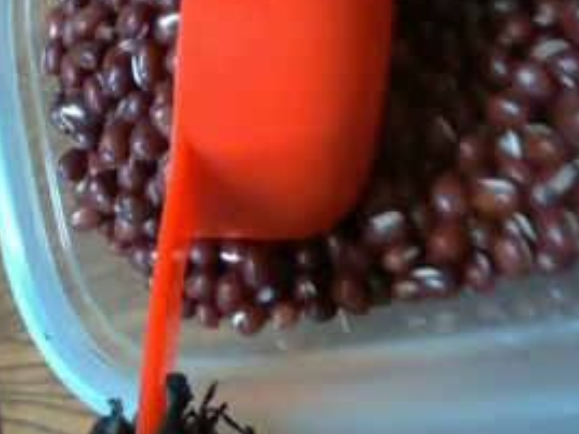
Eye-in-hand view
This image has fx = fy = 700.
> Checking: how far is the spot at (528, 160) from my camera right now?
Roughly 11.3 cm.
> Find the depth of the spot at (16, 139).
Roughly 13.3 cm.
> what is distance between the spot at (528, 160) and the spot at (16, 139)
Roughly 9.2 cm.
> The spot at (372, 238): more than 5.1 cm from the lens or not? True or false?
True.
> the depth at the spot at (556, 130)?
Roughly 11.2 cm.
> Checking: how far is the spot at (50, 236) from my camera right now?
Roughly 13.2 cm.
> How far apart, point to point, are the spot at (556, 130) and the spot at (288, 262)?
Roughly 4.6 cm.
